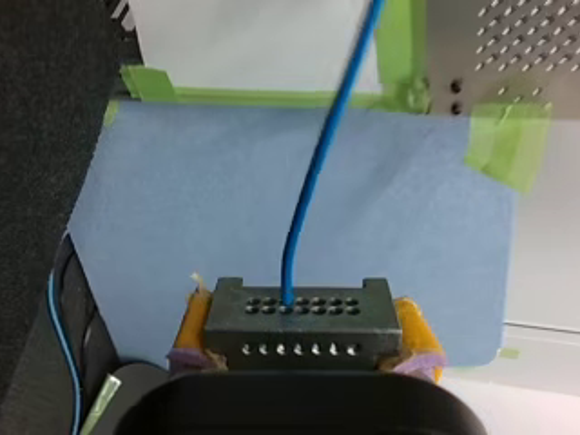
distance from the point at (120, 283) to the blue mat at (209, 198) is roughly 0.224 meters
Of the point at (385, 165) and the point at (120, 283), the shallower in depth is the point at (385, 165).
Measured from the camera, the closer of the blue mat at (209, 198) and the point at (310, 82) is the point at (310, 82).
